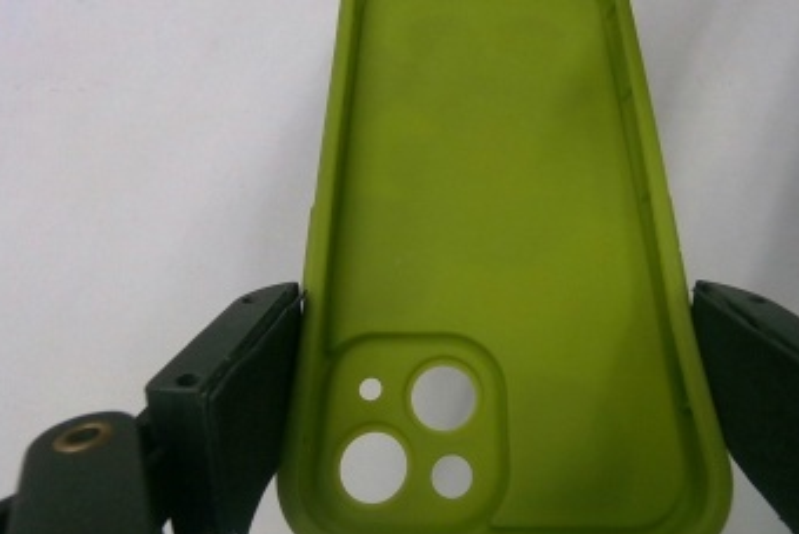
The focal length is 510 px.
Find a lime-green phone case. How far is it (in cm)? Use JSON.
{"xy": [492, 269], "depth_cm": 9.7}
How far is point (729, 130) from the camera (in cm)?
19.5
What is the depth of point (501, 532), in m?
0.078
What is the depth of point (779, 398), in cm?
6.8
